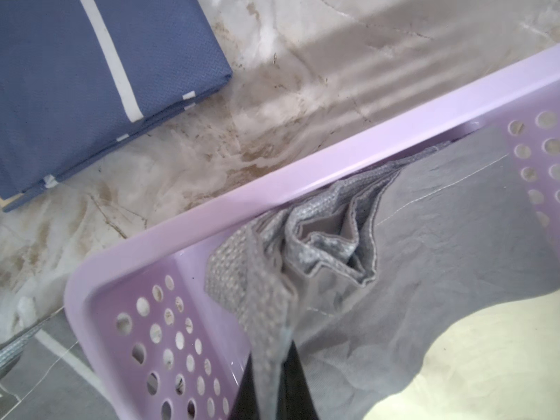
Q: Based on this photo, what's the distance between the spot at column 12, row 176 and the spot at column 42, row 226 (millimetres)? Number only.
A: 35
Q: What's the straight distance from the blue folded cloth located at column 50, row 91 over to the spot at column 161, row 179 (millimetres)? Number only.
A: 76
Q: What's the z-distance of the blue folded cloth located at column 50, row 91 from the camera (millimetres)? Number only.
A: 139
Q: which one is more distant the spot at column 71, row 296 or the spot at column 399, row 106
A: spot at column 399, row 106
